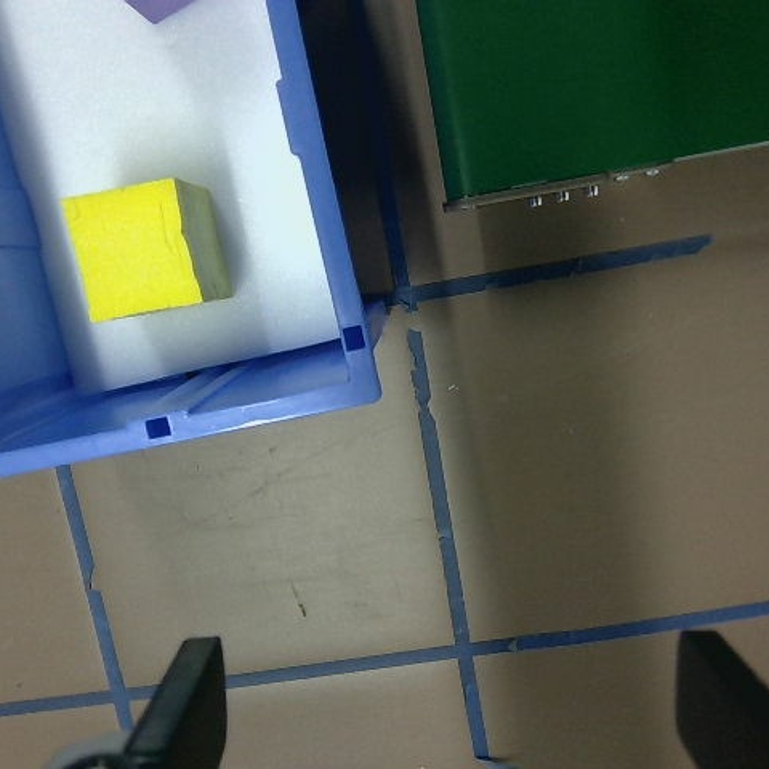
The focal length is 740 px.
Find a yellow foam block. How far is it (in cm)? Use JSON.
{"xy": [146, 241], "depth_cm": 36.5}
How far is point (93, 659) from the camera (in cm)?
51.7
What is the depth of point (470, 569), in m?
0.488
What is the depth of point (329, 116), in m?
0.438
